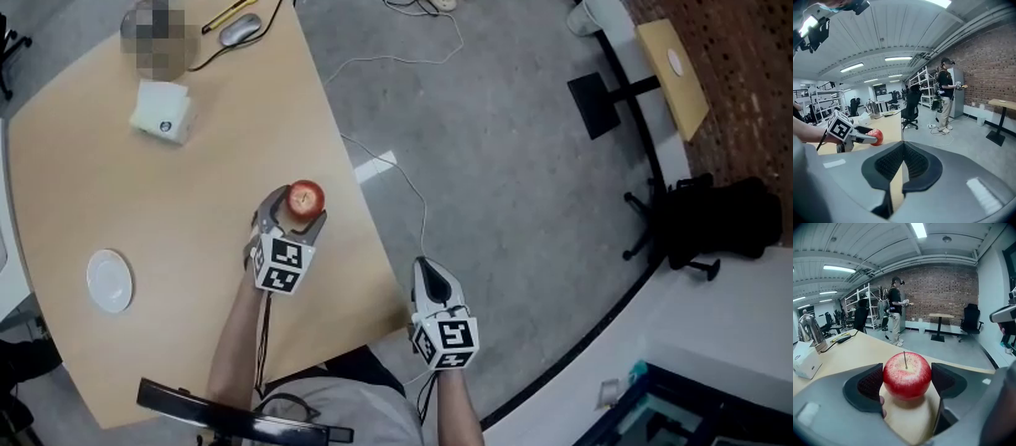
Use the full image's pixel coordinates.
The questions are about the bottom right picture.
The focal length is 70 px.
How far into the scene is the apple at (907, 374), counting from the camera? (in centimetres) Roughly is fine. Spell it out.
Seven centimetres.

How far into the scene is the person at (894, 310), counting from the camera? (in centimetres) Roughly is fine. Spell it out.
One hundred twenty-six centimetres.

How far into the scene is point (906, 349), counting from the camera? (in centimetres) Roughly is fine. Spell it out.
One hundred fifty-three centimetres.

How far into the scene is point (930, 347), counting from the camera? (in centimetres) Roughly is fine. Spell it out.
One hundred fifty-three centimetres.

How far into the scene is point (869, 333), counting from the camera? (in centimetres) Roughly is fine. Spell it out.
Two hundred forty-five centimetres.

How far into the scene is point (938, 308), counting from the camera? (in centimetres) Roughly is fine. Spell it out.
Two hundred centimetres.

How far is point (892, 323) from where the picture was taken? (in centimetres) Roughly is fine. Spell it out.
Two hundred twenty-nine centimetres.

